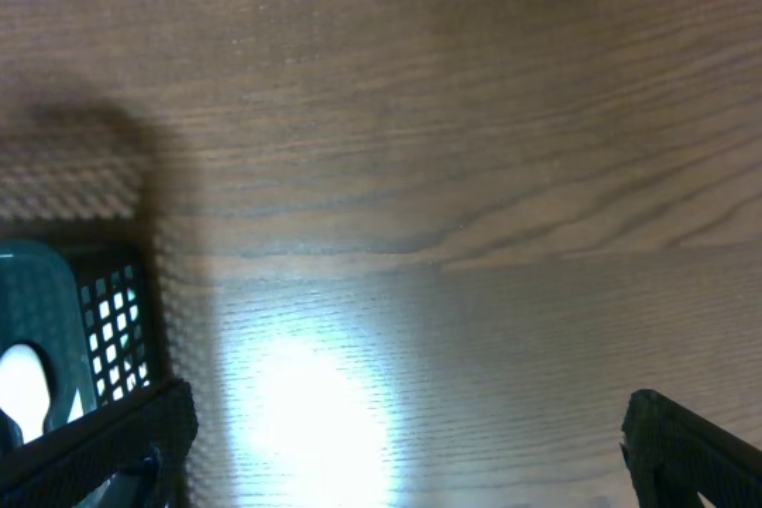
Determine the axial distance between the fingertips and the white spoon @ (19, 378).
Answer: 0.157 meters
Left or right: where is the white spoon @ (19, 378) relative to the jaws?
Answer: Left
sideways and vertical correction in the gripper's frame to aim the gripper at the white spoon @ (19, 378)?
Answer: 0.248 meters left, 0.123 meters down
